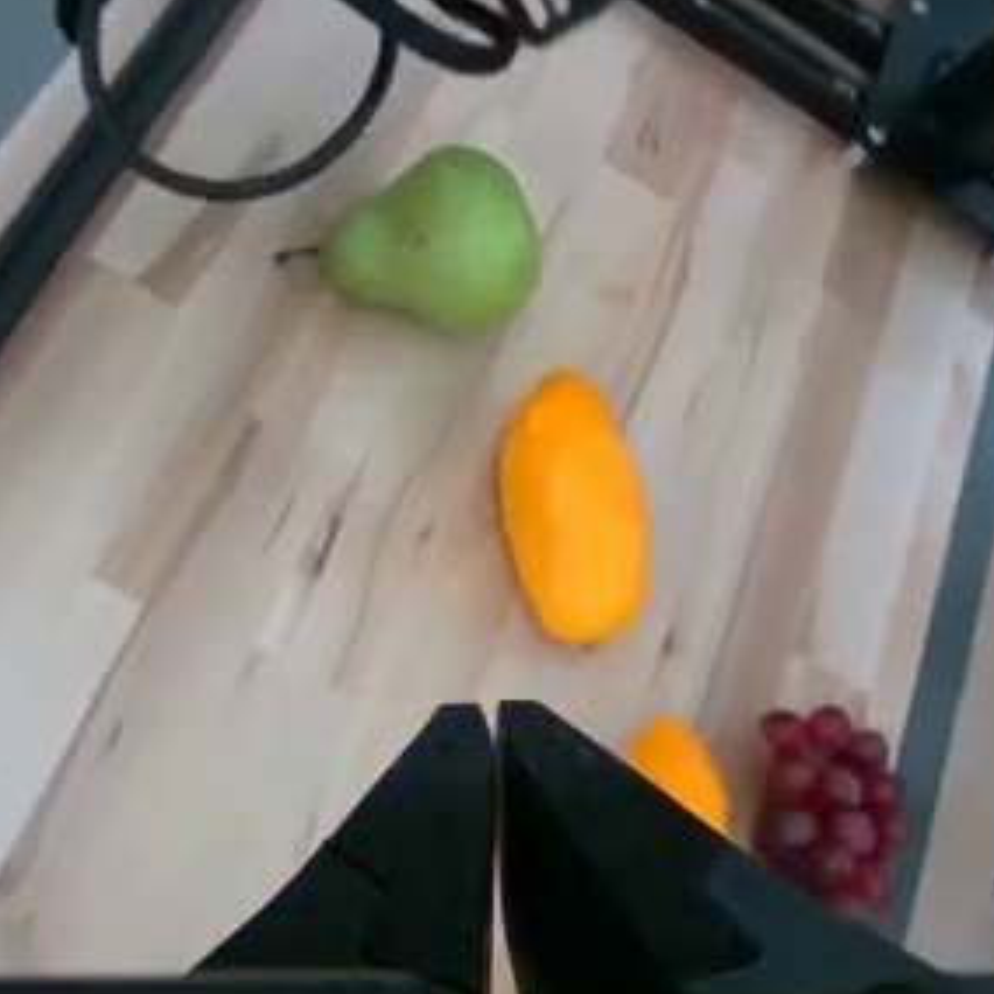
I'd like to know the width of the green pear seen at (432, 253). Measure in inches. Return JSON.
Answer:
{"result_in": 3.1}
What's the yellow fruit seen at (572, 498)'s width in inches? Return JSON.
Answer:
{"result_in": 2.2}
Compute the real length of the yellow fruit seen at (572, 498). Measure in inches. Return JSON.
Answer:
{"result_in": 4.1}
